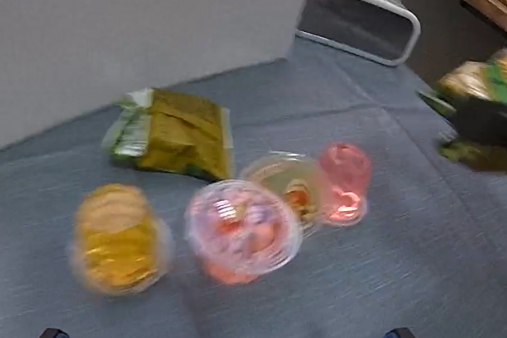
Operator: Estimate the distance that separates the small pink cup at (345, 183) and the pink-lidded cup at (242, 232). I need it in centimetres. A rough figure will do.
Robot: It comes to 8 centimetres.
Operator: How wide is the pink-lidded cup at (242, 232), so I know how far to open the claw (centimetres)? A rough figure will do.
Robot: Around 5 centimetres across.
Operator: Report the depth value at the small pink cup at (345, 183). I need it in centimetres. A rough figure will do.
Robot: Looks like 19 centimetres.
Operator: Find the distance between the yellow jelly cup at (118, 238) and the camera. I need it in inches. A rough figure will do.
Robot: The depth is 6 inches.
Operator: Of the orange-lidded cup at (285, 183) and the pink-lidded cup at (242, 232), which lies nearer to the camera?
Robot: The pink-lidded cup, it seems.
